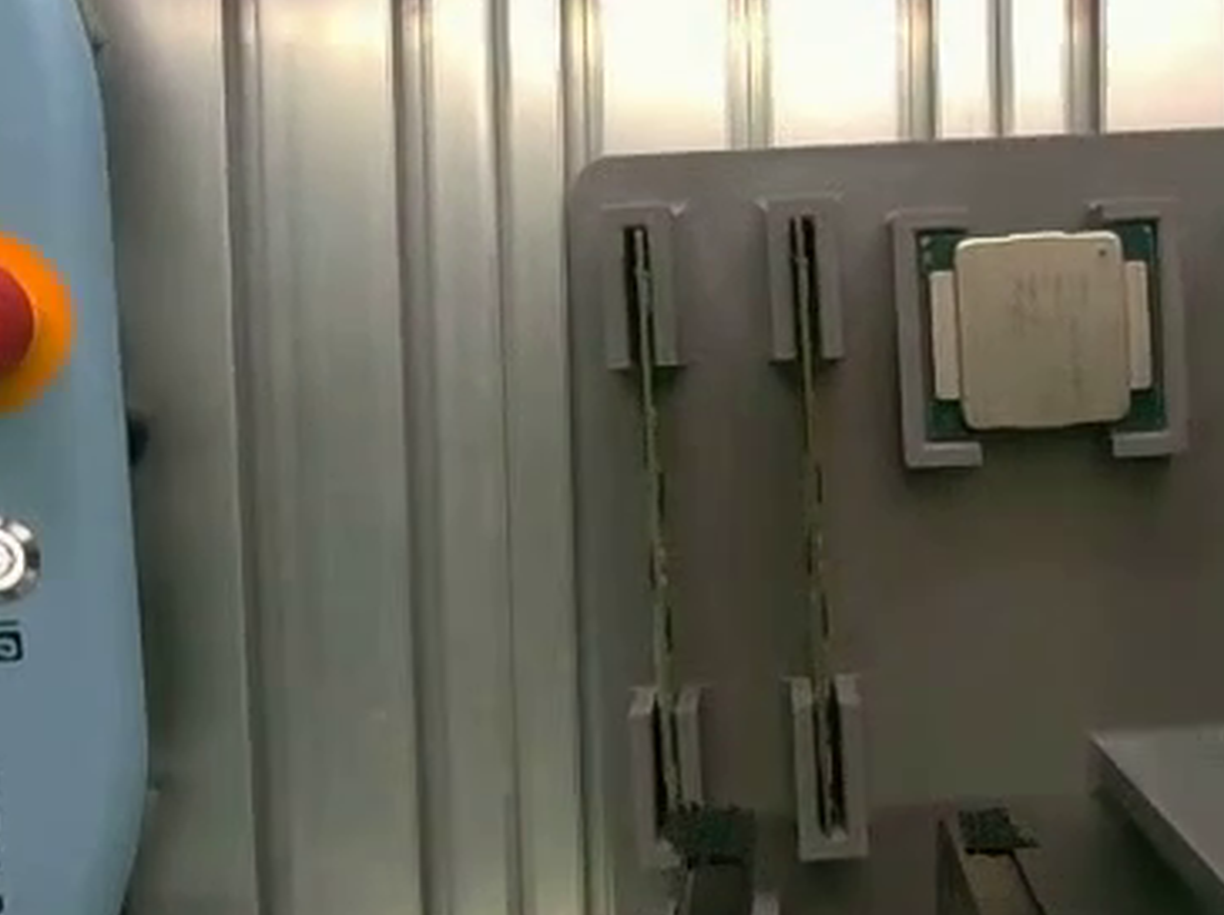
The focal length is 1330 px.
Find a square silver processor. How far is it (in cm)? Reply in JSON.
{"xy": [1044, 299], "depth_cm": 29.5}
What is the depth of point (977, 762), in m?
0.313
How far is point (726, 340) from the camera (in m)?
0.307
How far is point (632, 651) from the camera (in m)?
0.312
